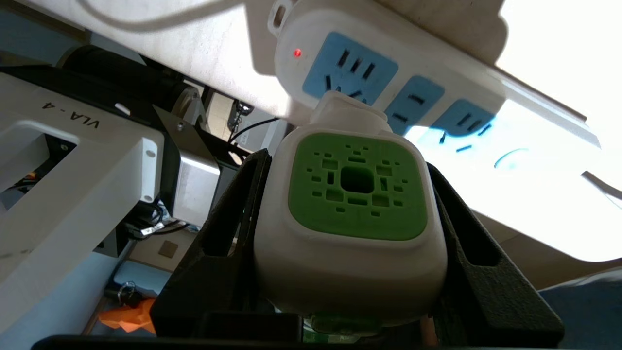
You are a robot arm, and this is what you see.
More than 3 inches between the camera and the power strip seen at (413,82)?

Yep.

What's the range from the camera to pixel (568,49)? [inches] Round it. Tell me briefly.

Pixel (568,49) has a depth from the camera of 6 inches.

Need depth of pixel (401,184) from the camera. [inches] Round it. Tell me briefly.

Pixel (401,184) sits 3 inches from the camera.

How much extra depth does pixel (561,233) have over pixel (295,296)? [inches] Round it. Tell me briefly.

Measured from the camera, pixel (561,233) sits behind pixel (295,296) by 7 inches.

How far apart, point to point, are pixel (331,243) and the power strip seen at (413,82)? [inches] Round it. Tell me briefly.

distance from pixel (331,243) to the power strip seen at (413,82) is roughly 4 inches

